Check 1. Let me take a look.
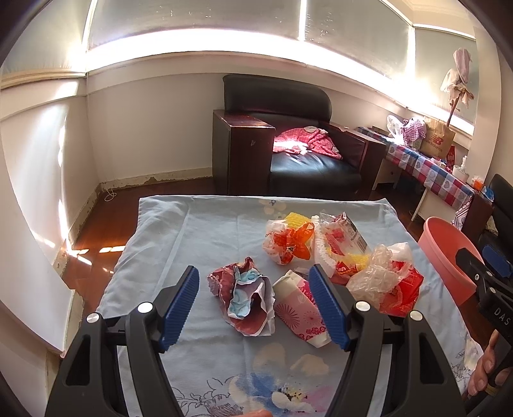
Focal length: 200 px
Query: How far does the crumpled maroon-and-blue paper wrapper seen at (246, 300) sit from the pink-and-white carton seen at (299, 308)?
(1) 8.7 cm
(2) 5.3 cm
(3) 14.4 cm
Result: 2
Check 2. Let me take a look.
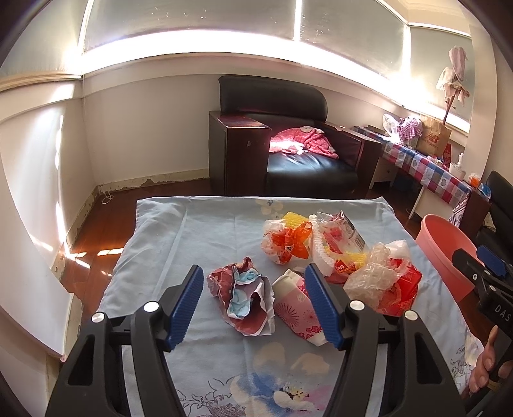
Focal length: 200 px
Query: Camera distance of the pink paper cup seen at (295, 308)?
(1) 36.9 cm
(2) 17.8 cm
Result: 2
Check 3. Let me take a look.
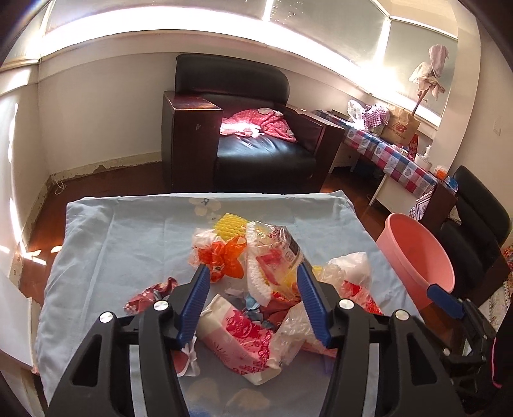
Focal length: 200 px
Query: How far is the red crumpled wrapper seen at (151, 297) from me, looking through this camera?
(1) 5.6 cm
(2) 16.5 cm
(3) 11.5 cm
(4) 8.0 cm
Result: 2
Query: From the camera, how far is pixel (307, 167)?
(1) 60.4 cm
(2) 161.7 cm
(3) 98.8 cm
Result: 3
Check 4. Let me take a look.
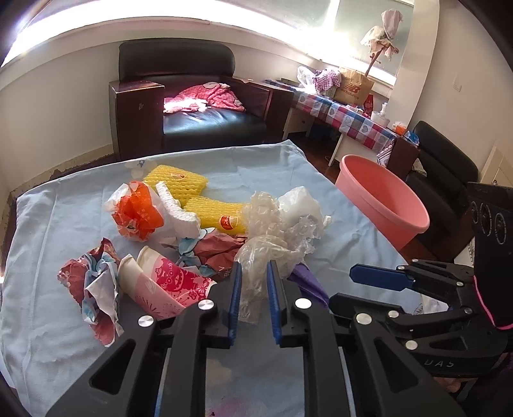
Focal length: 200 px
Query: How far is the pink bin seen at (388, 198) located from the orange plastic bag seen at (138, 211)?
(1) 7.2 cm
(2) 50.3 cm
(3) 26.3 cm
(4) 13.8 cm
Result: 2
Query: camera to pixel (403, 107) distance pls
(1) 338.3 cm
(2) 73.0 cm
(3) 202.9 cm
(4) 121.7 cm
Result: 4
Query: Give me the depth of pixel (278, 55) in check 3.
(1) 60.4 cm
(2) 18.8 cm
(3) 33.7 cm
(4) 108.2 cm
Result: 4
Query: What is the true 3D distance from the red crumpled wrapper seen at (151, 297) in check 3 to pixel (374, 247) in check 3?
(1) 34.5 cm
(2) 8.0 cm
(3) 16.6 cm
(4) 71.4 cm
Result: 1
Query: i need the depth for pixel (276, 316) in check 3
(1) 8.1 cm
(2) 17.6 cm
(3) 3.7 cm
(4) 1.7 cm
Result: 2
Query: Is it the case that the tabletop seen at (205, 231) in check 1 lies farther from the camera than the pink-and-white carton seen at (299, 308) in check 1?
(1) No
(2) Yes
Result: 2
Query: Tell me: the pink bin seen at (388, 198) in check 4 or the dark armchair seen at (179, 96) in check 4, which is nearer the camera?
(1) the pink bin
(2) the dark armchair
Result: 1
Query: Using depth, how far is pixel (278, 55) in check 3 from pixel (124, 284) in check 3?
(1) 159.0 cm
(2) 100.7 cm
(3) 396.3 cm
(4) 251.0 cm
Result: 1
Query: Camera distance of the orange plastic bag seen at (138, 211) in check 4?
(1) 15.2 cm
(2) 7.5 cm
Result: 1
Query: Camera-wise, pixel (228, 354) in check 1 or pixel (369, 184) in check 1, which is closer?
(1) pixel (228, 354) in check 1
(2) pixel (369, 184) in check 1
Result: 1
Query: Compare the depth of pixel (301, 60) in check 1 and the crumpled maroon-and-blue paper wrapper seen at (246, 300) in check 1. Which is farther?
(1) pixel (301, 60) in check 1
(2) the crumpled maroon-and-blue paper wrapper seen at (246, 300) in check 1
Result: 1
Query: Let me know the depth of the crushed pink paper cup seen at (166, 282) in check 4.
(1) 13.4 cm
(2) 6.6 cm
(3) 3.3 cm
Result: 1
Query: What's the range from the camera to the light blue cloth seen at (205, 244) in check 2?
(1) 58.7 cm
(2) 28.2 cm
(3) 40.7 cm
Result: 2
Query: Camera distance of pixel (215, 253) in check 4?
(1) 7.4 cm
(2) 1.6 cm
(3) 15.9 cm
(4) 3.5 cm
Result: 3
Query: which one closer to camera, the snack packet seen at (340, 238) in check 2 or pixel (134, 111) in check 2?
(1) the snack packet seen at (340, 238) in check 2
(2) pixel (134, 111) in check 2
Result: 1
